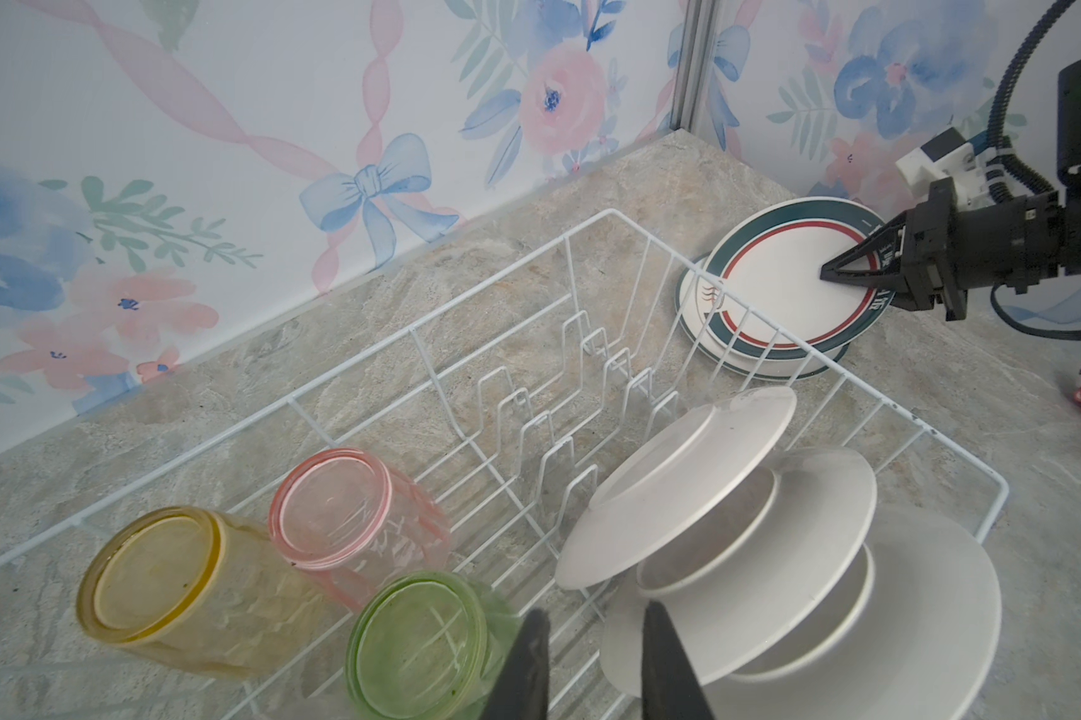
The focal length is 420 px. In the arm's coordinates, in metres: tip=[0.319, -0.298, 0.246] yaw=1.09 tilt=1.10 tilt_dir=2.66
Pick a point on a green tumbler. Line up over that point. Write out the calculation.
Green tumbler: at (417, 646)
Where the gripper would land: (584, 690)
Error right in the picture: about -0.078 m
Error up in the picture: about 0.013 m
Picture right, in the arm's axes = (cos(yaw), sin(yaw)) = (cos(1.09), sin(1.09)) = (0.462, 0.887)
Picture up, in the arm's axes = (-sin(yaw), cos(yaw)) = (-0.887, 0.462)
Move = error right * picture right + error up * picture up = -0.078 * (0.462, 0.887) + 0.013 * (-0.887, 0.462) = (-0.048, -0.063) m
Goal = tip + move = (0.319, -0.298) + (-0.048, -0.063) = (0.271, -0.361) m
Length of the move = sqrt((-0.048)^2 + (-0.063)^2) = 0.079 m
Lined up already (within 0.02 m)? 0.079 >= 0.02, so no
